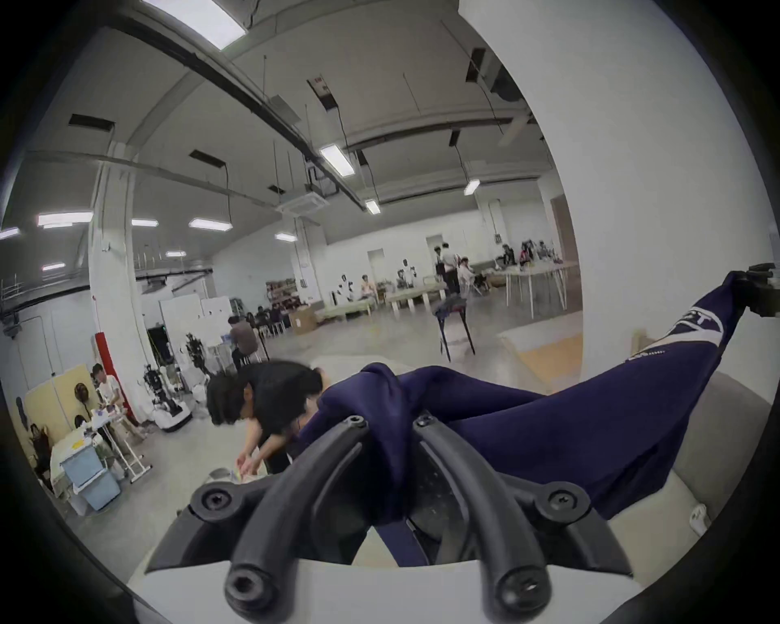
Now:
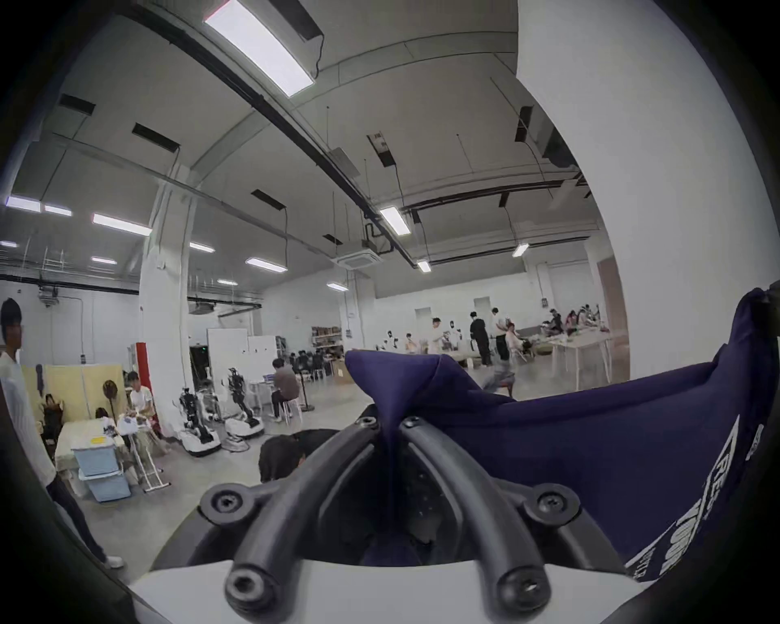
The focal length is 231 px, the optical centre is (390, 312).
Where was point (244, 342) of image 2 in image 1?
[198, 306]
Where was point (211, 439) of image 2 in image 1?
[180, 410]
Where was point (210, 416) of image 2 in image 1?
[175, 387]
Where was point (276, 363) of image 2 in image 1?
[231, 320]
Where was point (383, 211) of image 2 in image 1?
[324, 151]
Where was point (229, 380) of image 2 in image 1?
[187, 346]
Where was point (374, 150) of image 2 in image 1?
[315, 94]
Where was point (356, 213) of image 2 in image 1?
[299, 158]
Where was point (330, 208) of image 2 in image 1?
[271, 157]
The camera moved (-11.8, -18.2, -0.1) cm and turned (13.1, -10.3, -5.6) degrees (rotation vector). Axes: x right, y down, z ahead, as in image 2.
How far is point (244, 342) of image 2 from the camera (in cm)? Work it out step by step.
Match in image 1: (198, 306)
Lens distortion: too large to triangulate
Estimated depth ≈ 460.2 cm
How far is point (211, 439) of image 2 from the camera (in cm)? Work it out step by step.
Match in image 1: (180, 410)
Lens distortion: too large to triangulate
Estimated depth ≈ 233.0 cm
